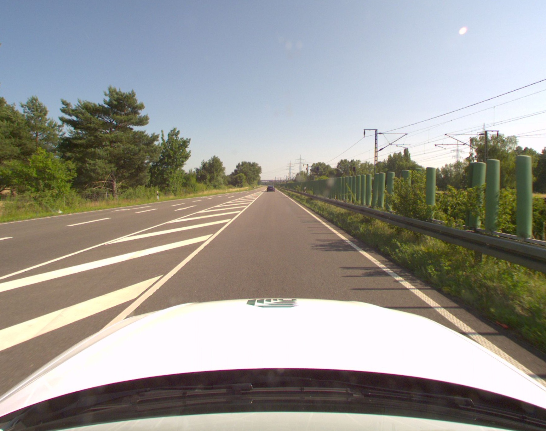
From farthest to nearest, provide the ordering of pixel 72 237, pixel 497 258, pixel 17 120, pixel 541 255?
pixel 17 120 → pixel 72 237 → pixel 497 258 → pixel 541 255

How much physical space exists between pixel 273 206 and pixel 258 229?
10450mm

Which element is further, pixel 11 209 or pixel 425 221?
pixel 11 209

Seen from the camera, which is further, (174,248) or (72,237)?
(72,237)

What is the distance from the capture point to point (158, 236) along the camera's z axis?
9.24m

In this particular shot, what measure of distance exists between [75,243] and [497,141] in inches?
3243

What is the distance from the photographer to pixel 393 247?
6.85 metres

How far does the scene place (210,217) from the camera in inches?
591

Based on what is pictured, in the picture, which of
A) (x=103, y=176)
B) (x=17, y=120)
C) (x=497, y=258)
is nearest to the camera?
(x=497, y=258)

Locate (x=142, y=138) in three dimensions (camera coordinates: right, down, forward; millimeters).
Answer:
(-13135, -7693, 29901)

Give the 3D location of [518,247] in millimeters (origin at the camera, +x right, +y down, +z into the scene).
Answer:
(3280, 412, 4205)

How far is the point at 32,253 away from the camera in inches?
282

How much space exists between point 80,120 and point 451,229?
3275cm

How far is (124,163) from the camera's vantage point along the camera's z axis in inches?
1177

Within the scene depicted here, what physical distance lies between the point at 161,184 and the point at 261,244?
40.2 meters

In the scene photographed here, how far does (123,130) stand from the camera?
99.6 feet

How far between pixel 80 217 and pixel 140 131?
64.5ft

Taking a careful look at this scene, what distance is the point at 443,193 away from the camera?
746 centimetres

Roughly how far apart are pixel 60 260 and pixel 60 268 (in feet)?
2.34

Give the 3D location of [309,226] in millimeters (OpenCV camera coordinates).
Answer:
(1337, 365, 11182)

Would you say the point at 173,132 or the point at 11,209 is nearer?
the point at 11,209

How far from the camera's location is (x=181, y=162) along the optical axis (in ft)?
134

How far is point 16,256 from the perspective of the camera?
6865 millimetres
